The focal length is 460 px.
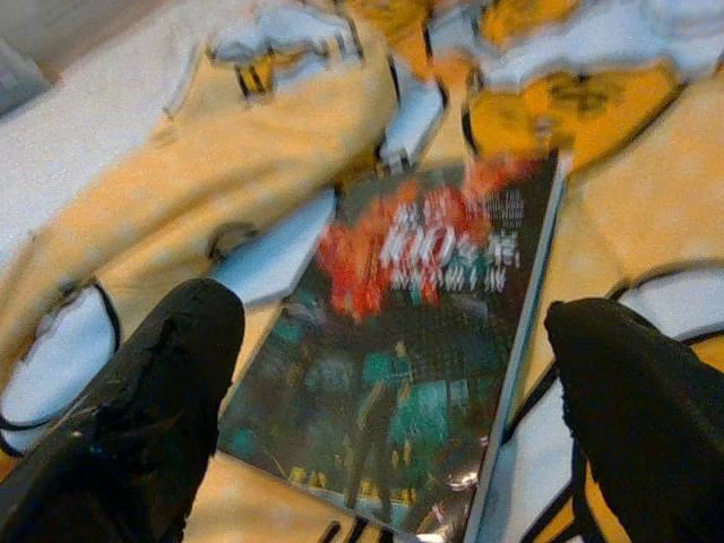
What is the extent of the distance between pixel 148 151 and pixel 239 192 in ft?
0.465

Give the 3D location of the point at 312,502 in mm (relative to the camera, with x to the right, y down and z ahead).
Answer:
(-21, 101, 197)

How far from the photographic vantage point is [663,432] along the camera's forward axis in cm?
6.6

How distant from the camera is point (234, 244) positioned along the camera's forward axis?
312 millimetres

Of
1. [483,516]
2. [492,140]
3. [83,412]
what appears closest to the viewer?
[83,412]

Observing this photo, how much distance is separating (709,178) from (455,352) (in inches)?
5.95

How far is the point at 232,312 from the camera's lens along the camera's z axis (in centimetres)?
9.5

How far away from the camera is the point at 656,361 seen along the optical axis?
2.77 inches

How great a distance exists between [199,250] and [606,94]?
0.284 m

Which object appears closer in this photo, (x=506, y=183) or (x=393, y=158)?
(x=506, y=183)

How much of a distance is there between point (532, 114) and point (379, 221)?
132mm

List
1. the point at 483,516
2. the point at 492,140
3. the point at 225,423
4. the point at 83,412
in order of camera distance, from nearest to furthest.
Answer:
the point at 83,412
the point at 483,516
the point at 225,423
the point at 492,140

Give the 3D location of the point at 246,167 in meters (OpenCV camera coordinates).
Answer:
(-0.082, -0.071, 0.324)

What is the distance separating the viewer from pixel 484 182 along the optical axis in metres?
0.258

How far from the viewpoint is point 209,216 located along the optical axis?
12.08 inches

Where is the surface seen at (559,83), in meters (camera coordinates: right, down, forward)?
(0.140, -0.131, 0.321)

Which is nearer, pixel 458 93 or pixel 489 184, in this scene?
pixel 489 184

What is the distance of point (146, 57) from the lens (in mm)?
977

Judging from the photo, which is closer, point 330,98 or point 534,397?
point 534,397

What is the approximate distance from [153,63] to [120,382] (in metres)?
1.025

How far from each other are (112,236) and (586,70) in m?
0.349

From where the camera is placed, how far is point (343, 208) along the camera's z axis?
30.8 centimetres

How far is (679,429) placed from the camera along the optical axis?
6.3 cm
